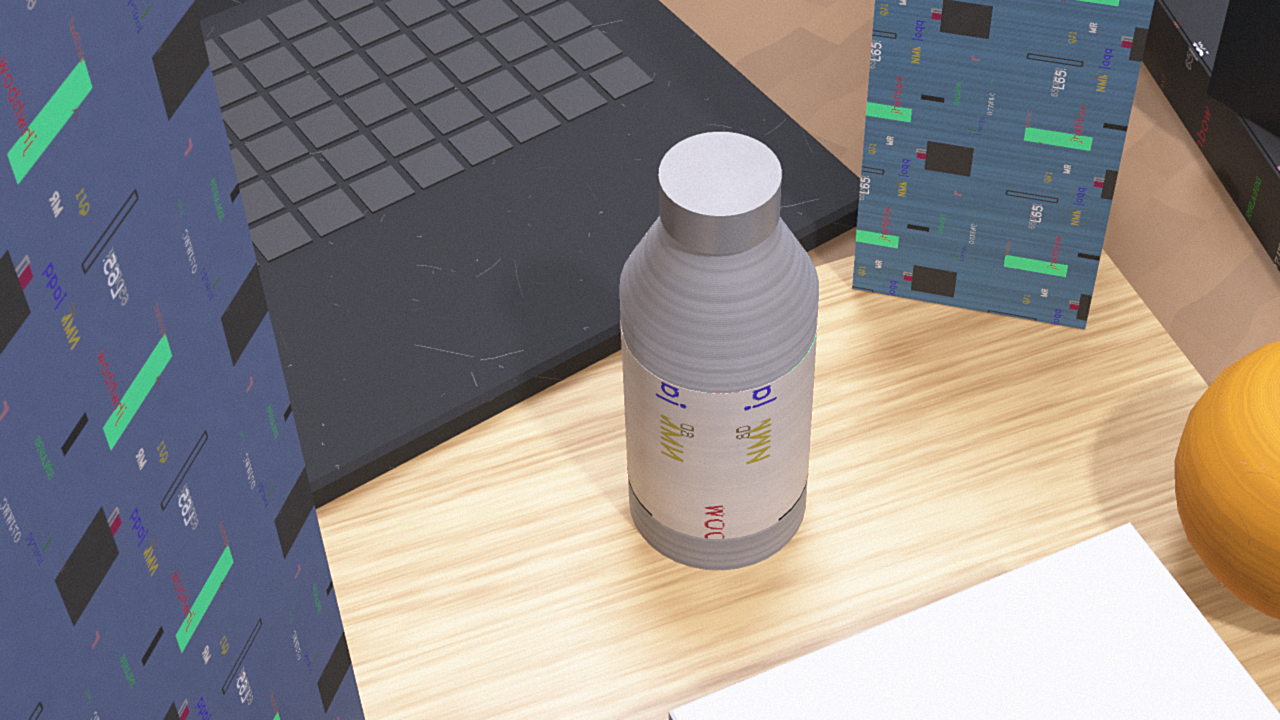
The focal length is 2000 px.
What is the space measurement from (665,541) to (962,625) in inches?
4.43

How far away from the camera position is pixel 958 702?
464 mm

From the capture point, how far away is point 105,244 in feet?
1.051

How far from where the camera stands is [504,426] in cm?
60.5

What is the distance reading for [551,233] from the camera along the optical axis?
643 millimetres

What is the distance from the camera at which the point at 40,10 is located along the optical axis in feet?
0.943

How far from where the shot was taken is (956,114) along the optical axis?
1.885 ft

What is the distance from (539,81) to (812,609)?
0.228 m

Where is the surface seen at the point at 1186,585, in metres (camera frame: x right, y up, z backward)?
(0.153, -0.063, -0.560)

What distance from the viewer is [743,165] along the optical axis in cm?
49.0

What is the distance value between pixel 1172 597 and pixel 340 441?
243 mm

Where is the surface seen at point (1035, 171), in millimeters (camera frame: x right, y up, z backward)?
(115, 55, -582)

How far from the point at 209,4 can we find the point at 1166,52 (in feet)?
1.110

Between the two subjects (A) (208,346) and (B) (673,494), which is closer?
(A) (208,346)

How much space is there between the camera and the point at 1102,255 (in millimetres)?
647

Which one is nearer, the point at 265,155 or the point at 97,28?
the point at 97,28

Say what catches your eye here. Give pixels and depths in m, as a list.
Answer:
- bottle (718,359): 0.501 m

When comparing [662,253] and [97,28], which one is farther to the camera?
[662,253]
